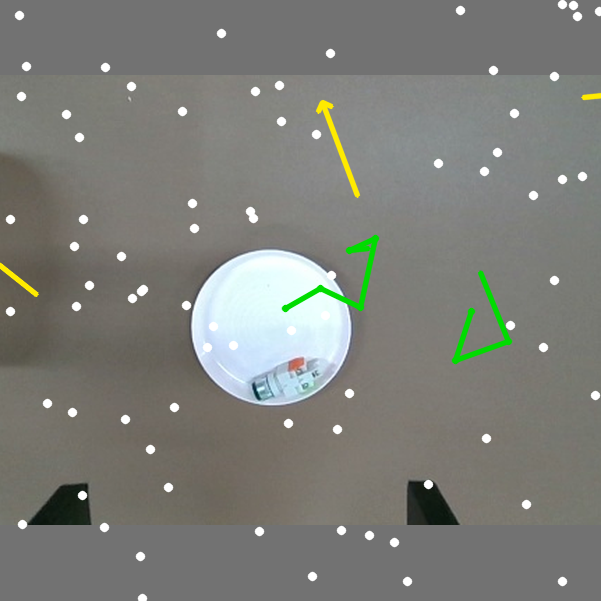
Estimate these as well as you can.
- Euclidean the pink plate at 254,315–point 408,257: 7 inches
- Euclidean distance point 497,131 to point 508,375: 11 inches
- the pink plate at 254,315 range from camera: 25 inches
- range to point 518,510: 27 inches
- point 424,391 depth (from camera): 26 inches
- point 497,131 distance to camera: 23 inches
